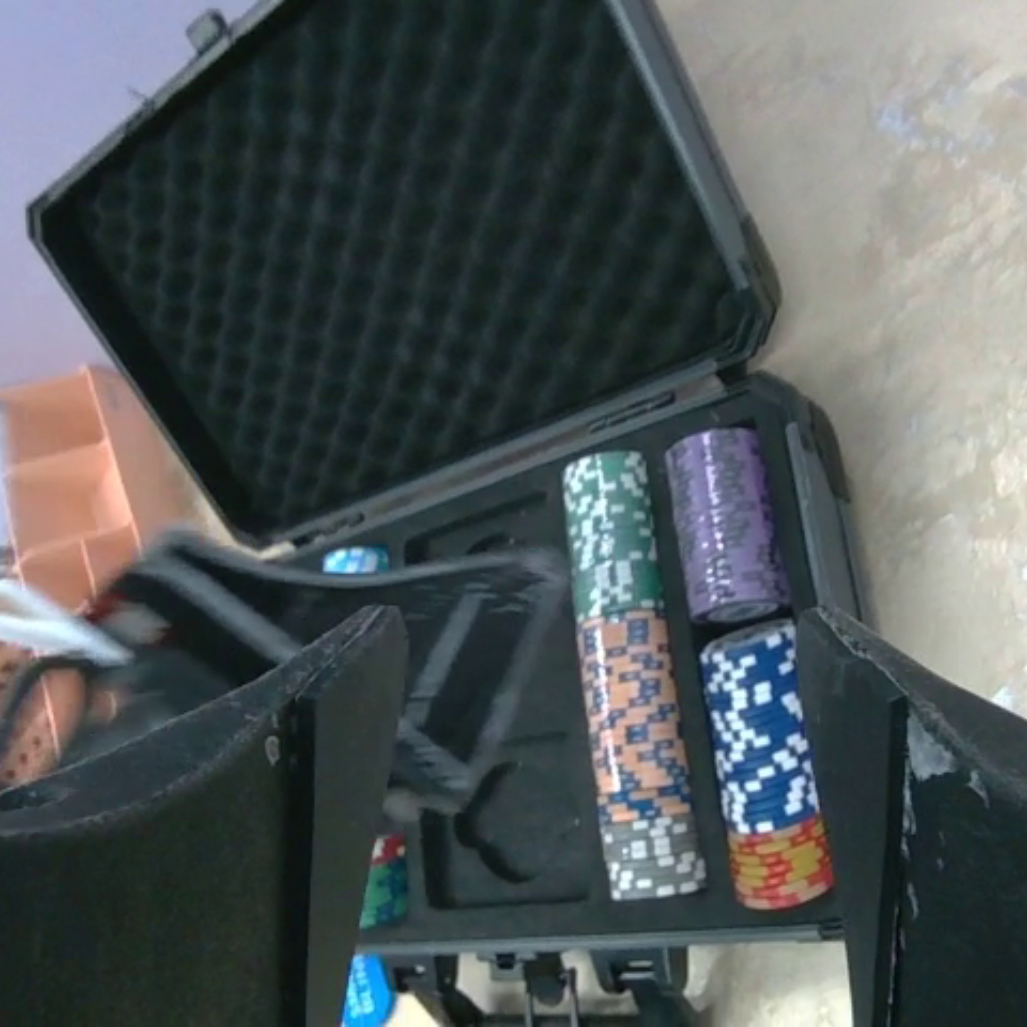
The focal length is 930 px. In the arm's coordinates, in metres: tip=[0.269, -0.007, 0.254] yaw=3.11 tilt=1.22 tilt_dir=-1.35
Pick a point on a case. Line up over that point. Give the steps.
Case: at (401, 244)
Where the gripper would land: (986, 701)
Offset right in the image ~ -0.206 m
Offset up in the image ~ 0.206 m
Image right, in the arm's axes = (cos(yaw), sin(yaw)) = (cos(3.11), sin(3.11)) = (-1.000, 0.032)
Image up, in the arm's axes = (-sin(yaw), cos(yaw)) = (-0.032, -1.000)
Move = offset right * image right + offset up * image up = -0.206 * (-1.000, 0.032) + 0.206 * (-0.032, -1.000) = (0.199, -0.213) m
Target = tip + move = (0.269, -0.007) + (0.199, -0.213) = (0.468, -0.220) m
Length of the move = sqrt(0.199**2 + (-0.213)**2) = 0.291 m
Lined up before moving (within 0.02 m)? 0.291 >= 0.02, so no
